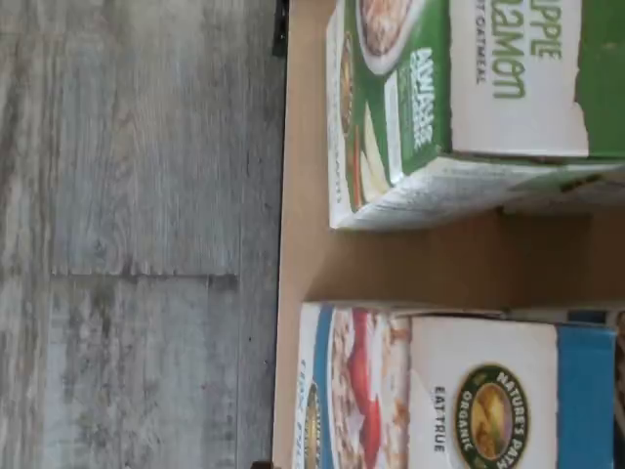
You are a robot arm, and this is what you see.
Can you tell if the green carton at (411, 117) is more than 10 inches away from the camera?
nope
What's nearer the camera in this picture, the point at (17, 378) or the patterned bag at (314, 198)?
no patterned bag in view
